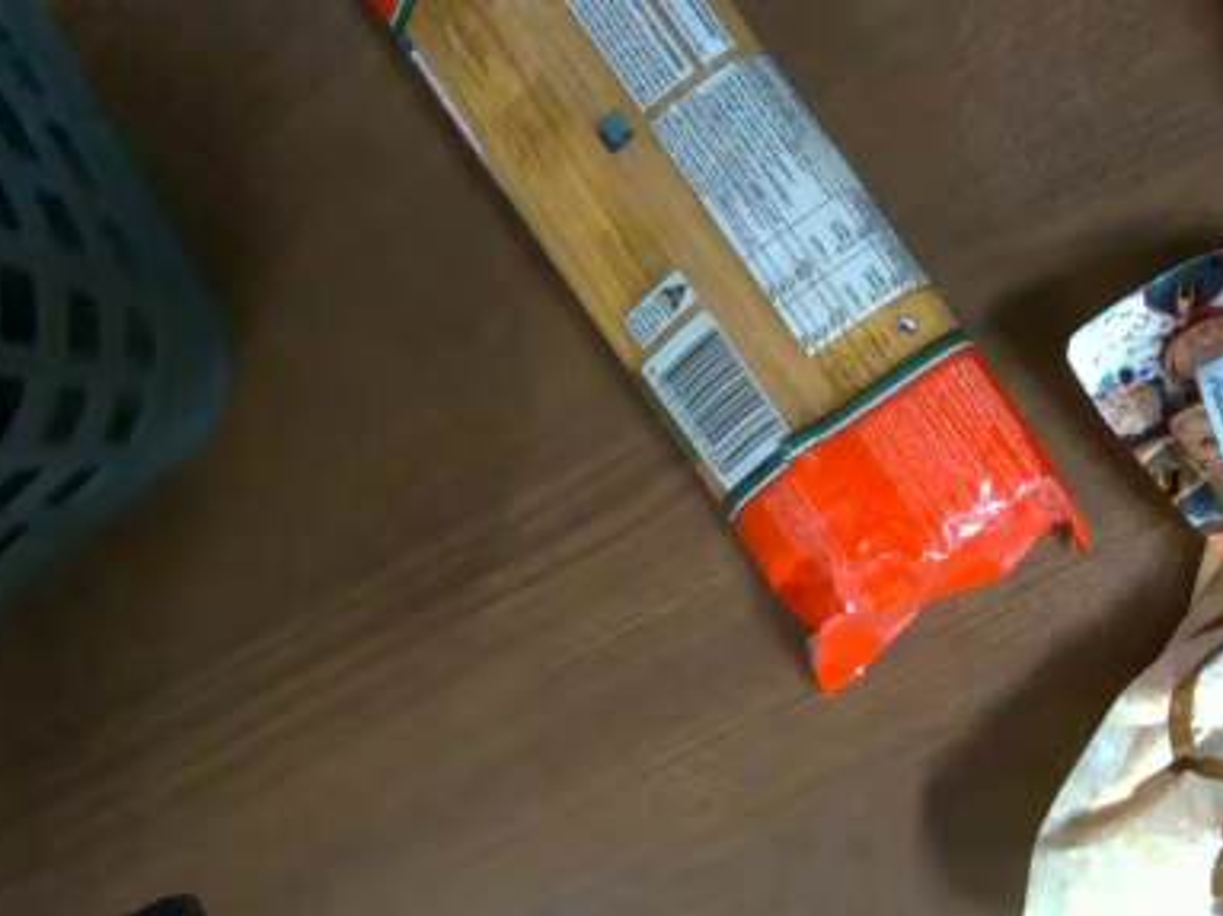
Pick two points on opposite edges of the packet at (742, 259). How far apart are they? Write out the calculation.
Physical size ~ 8.3 cm
Endpoints: (613, 346), (860, 182)
Apparent size = sqrt((860 - 613)**2 + (346 - 182)**2) = 296 px
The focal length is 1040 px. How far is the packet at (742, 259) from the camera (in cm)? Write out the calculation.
Depth = focal length * physical size / apparent size = 1040 * 8.3 / 296 = 29.2 cm
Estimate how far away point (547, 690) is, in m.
0.340
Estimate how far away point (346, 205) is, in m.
0.348
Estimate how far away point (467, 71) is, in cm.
30.6
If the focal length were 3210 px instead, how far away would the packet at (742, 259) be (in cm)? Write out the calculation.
Depth = focal length * physical size / apparent size = 3210 * 8.3 / 296 = 90.0 cm
